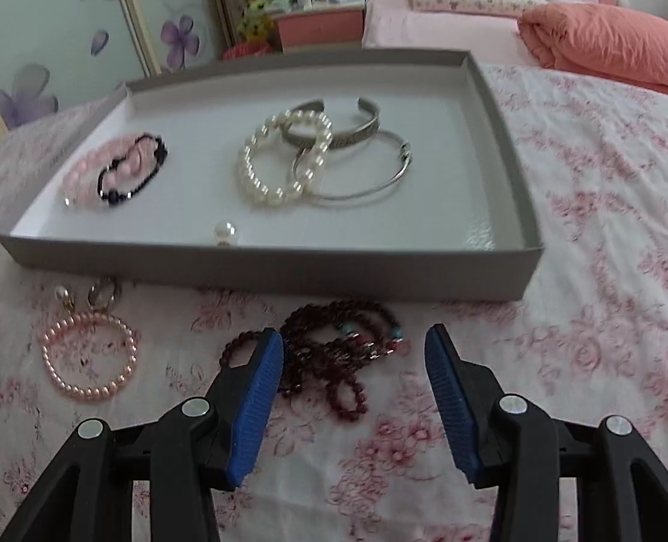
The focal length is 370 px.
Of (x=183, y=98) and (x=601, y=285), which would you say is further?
(x=183, y=98)

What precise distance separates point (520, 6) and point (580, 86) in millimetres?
1460

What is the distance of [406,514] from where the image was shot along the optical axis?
10.4 centimetres

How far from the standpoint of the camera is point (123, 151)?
0.26 meters

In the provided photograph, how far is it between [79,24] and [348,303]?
4.684 ft

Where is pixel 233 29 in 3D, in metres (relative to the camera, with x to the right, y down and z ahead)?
(-0.623, -1.424, 1.810)

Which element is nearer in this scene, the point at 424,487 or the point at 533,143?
the point at 424,487

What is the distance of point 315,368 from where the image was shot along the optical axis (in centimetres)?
13.7

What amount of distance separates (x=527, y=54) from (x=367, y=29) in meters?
0.66

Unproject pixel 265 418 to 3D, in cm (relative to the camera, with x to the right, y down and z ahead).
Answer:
(-1.9, 4.1, 9.6)

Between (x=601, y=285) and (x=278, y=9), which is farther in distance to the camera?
(x=278, y=9)

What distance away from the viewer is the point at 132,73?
3.958 ft

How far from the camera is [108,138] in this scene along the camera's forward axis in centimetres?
28.8

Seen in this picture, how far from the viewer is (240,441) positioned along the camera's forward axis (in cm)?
7.6

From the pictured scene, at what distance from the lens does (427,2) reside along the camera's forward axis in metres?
1.27

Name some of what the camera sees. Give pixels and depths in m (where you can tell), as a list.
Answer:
- tray (506, 189): 0.164 m
- pink bracelet (89, 357)

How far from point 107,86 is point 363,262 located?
57.54 inches

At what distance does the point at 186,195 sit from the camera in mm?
217
